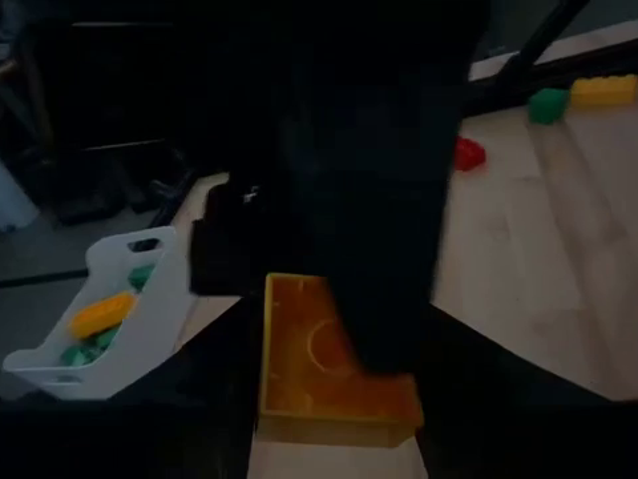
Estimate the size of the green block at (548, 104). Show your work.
Real span ≈ 4.4 cm
Endpoints: (548, 88), (548, 124)
Span in the image = 124 - 88 = 36 px
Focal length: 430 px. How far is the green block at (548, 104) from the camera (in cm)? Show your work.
Distance from the camera = focal length · real span / span in the image = 430 · 4.4 / 36 = 52.6 cm
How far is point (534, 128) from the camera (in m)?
0.539
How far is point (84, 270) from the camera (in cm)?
254.8
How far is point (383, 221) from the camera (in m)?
0.078
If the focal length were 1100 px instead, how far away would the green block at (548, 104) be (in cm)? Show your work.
Distance from the camera = focal length · real span / span in the image = 1100 · 4.4 / 36 = 134.4 cm
